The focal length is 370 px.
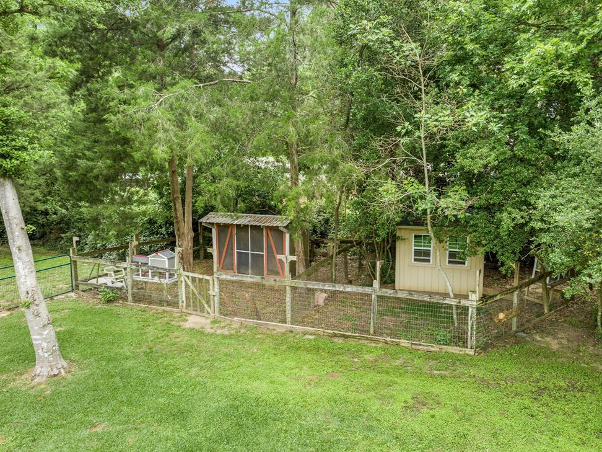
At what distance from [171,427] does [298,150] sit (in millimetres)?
6874

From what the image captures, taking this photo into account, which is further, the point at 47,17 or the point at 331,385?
the point at 47,17

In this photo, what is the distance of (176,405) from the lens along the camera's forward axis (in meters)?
5.20

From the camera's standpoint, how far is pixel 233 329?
798cm

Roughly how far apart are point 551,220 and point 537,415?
2.72 metres

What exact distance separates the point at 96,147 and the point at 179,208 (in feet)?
10.5

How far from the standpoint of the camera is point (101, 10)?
6.84 metres

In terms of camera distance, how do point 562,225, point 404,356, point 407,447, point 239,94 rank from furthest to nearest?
1. point 239,94
2. point 404,356
3. point 562,225
4. point 407,447

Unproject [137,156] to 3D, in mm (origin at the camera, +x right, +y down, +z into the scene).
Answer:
(-4043, -1723, 9048)

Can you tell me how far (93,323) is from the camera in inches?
331

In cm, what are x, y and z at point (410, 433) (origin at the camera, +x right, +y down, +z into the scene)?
(135, 257, 454)

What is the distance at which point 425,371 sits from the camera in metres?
6.12

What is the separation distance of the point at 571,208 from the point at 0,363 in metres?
9.75

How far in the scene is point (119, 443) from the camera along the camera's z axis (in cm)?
447

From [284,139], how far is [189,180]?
14.4 ft

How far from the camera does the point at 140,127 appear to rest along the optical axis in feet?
28.4

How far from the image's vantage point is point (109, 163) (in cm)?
972

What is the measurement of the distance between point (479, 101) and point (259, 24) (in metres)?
6.00

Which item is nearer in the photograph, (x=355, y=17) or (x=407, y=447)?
(x=407, y=447)

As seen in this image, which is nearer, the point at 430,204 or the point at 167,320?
the point at 430,204

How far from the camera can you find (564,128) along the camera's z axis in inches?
267

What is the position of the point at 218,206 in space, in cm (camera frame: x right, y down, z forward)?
(-195, -47, 867)

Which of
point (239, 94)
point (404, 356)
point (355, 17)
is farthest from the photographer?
point (239, 94)
